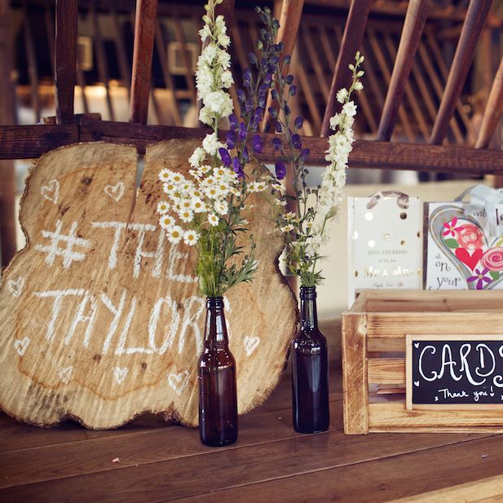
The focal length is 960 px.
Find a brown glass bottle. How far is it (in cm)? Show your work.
Location: (218, 381)
Opposite edges: (214, 297), (218, 446)
Apparent size = √((218 - 214)² + (446 - 297)²) = 149 px
Physical size ≈ 22.7 cm
Distance from the camera = focal length × physical size / apparent size = 960 × 22.7 / 149 = 146.3 cm
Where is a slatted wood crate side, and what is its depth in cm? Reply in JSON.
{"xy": [468, 319], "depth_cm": 149.0}
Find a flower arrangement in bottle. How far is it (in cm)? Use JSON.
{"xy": [218, 205], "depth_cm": 142.9}
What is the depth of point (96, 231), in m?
1.604
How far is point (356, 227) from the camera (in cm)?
172.3
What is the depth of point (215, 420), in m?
1.485
